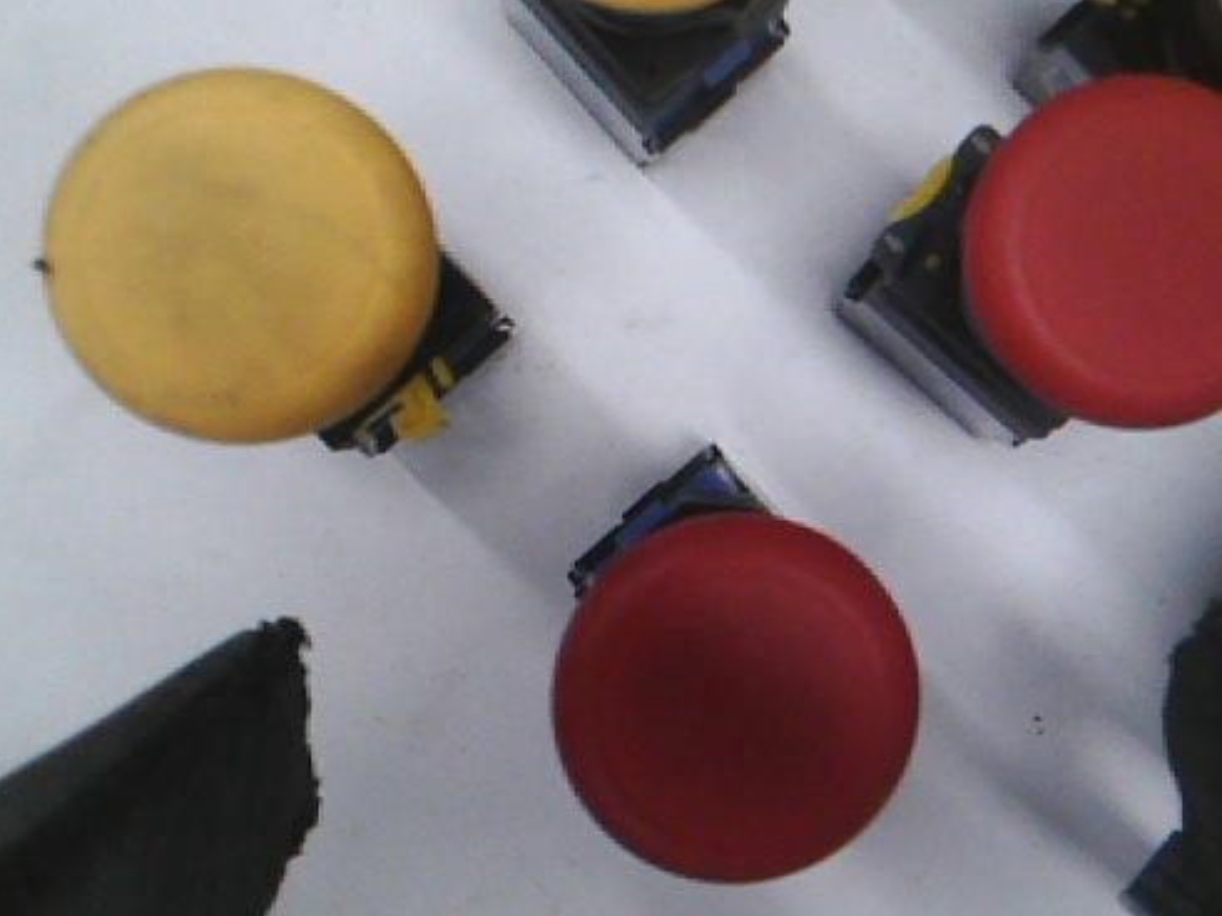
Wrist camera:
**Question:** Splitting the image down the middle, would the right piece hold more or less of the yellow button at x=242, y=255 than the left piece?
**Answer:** Less

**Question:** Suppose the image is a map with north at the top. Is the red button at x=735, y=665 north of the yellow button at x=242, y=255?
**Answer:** No

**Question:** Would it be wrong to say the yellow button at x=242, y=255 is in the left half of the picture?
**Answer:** No

